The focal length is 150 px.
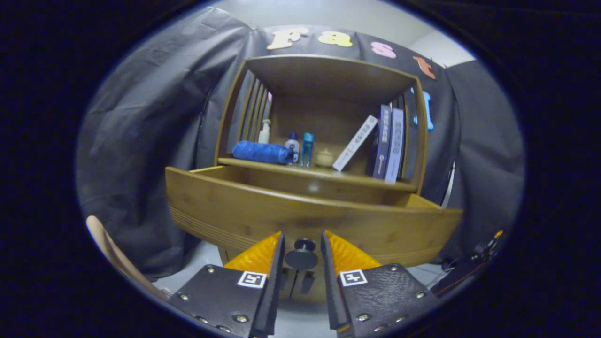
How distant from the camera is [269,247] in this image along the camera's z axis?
110 millimetres

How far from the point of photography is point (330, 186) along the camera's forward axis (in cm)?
47.3

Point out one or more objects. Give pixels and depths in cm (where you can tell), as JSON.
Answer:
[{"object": "knob", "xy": [302, 256]}, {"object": "cabinet", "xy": [324, 118], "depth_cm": 66.6}]

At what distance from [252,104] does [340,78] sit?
0.34 metres

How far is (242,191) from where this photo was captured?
17.0 centimetres

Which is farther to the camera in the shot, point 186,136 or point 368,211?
point 186,136

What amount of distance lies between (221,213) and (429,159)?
979mm

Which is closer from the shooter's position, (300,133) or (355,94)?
(355,94)

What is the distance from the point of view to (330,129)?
0.67m

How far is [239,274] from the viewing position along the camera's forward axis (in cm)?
6.2

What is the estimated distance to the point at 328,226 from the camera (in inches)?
6.61

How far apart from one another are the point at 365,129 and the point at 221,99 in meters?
0.75

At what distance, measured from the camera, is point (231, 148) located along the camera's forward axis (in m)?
0.74

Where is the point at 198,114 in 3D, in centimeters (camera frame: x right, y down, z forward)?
(-57.1, -37.2, 61.7)

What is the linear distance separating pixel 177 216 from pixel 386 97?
2.569 feet

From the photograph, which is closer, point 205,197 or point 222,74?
point 205,197

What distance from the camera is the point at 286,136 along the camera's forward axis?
0.69m

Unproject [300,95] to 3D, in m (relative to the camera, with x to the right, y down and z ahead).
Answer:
(-0.020, -0.439, 0.646)
